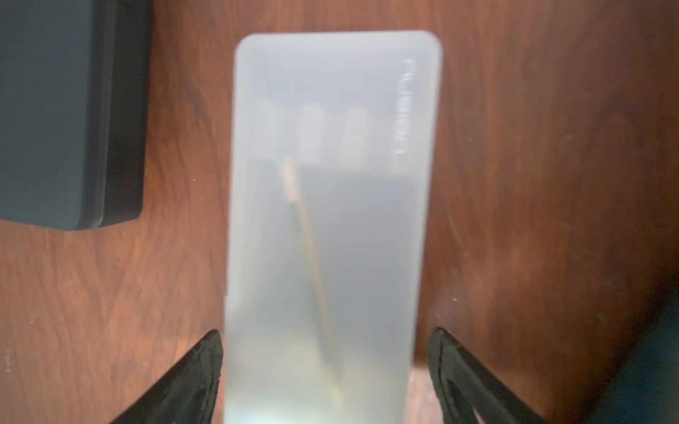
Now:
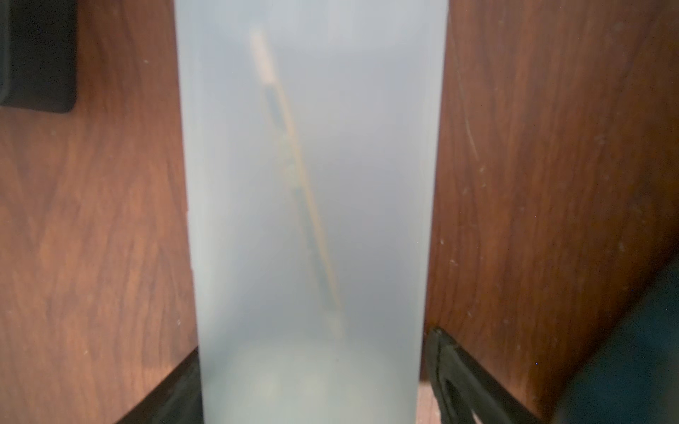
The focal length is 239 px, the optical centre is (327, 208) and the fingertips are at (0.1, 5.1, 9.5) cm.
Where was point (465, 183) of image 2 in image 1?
[453, 264]
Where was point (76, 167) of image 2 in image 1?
[139, 259]
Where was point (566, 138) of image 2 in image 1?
[537, 226]
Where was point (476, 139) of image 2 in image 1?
[459, 230]
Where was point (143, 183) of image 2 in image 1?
[190, 271]
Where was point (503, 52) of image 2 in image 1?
[474, 161]
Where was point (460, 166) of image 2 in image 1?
[447, 251]
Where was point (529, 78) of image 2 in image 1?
[498, 180]
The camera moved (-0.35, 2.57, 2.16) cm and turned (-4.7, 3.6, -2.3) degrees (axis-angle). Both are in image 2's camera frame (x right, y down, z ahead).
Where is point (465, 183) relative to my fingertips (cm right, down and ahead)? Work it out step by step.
Same point in image 1: (453, 264)
Lens distortion: small, but non-square pixels can throw off triangulation
Depth by eye ≈ 9.0 cm
Right of the camera = (x − centre x) × depth ÷ focal length = (465 − 327) × 9.0 ÷ 239 = 5.2 cm
Down from the camera = (y − centre y) × depth ÷ focal length = (183 − 208) × 9.0 ÷ 239 = -0.9 cm
Offset = (right, down, depth) − fingertips = (5.2, -0.9, 9.0) − (0.1, 5.1, 9.5) = (5.1, -6.0, -0.5) cm
Between the fingers? no
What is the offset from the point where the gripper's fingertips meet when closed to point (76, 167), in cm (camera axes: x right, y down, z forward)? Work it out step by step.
Same point in image 1: (139, 259)
Lens distortion: small, but non-square pixels can throw off triangulation
Depth by eye ≈ 9.4 cm
Right of the camera = (x − centre x) × depth ÷ focal length = (76 − 327) × 9.4 ÷ 239 = -9.9 cm
Down from the camera = (y − centre y) × depth ÷ focal length = (167 − 208) × 9.4 ÷ 239 = -1.6 cm
Offset = (right, down, depth) − fingertips = (-9.9, -1.6, 9.4) − (0.1, 5.1, 9.5) = (-10.0, -6.7, -0.1) cm
Between the fingers? no
